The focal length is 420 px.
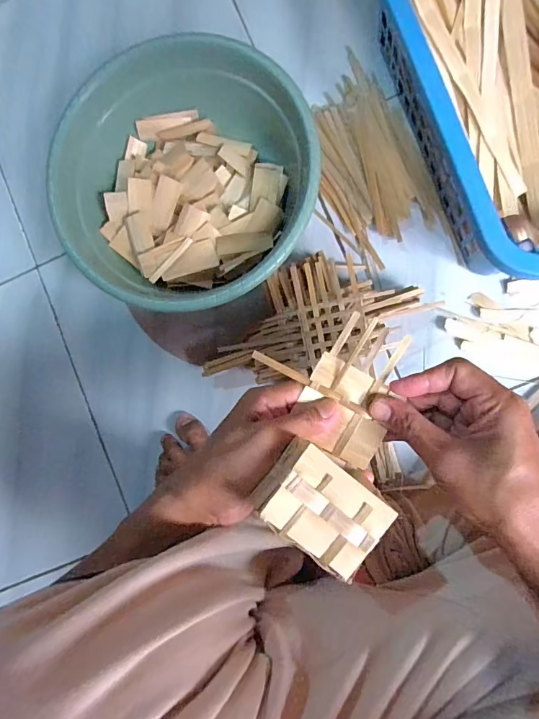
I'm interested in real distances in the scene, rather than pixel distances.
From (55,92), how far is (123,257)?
289mm

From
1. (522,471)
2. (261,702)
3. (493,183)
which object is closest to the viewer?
(261,702)

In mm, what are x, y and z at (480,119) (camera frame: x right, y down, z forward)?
(218, -247, 430)

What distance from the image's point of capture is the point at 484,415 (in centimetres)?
27.2

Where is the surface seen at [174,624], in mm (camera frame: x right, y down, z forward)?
(-45, 125, 196)

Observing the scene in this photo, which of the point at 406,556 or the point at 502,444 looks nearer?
the point at 502,444

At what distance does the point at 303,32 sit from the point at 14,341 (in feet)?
1.877

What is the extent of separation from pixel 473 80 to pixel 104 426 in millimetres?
587

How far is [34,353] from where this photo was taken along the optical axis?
57.8cm

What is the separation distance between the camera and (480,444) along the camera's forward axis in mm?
269

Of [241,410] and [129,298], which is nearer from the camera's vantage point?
[241,410]

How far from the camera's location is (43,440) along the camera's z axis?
567mm

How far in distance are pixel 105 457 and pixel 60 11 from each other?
2.030 feet

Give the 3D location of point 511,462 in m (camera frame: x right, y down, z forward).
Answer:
(0.151, 0.065, 0.261)

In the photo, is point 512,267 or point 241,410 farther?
point 512,267

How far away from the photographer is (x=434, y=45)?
1.346ft

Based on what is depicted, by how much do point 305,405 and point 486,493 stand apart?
0.435 feet

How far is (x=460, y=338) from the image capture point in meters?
0.505

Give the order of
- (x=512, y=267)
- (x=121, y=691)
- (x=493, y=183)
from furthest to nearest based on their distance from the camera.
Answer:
(x=493, y=183) > (x=512, y=267) > (x=121, y=691)

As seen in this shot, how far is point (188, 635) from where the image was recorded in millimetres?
195

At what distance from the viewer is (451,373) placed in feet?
0.951

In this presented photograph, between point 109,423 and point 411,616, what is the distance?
0.418 metres

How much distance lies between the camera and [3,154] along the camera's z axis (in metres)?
0.584
